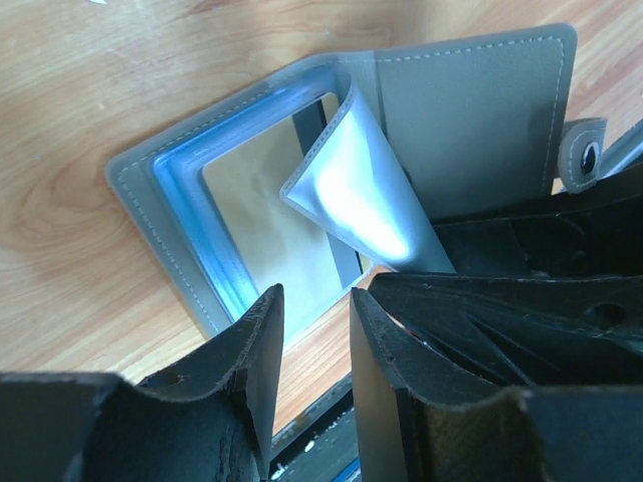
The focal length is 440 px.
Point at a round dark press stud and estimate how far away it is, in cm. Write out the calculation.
Pixel: (592, 151)
Opposite edges: (585, 174), (593, 143)
Size in the image = √((593 - 585)² + (174 - 143)²) = 32 px
Physical size ≈ 1.1 cm
Depth = focal length × physical size / size in the image = 440 × 1.1 / 32 = 15.1 cm
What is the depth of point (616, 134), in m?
0.343
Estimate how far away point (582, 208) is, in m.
0.142
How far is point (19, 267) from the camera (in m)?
0.123
